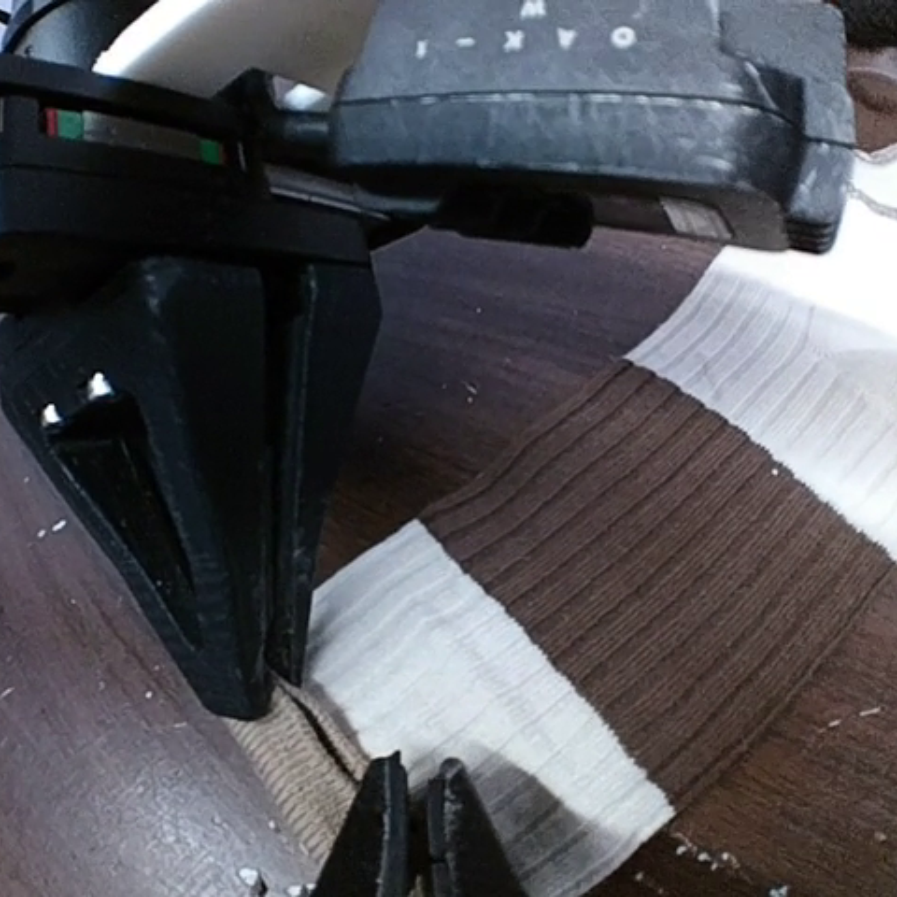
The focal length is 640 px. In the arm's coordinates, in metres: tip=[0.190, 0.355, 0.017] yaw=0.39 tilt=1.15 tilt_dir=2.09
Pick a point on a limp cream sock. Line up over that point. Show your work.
Limp cream sock: at (587, 626)
Going straight down, the gripper lands at: (432, 793)
Gap right in the image ≈ 0.030 m
Gap up in the image ≈ 0.029 m
Image right, in the arm's axes = (cos(yaw), sin(yaw)) = (cos(0.39), sin(0.39)) = (0.925, 0.380)
Image up, in the arm's axes = (-sin(yaw), cos(yaw)) = (-0.380, 0.925)
Move = gap right × image right + gap up × image up = 0.030 × (0.925, 0.380) + 0.029 × (-0.380, 0.925) = (0.017, 0.038) m
New position = tip + move = (0.190, 0.355) + (0.017, 0.038) = (0.207, 0.393) m
Length of the move = √(0.017² + 0.038²) = 0.042 m
Lined up to begin with (within 0.02 m)? 0.042 ≥ 0.02, so no
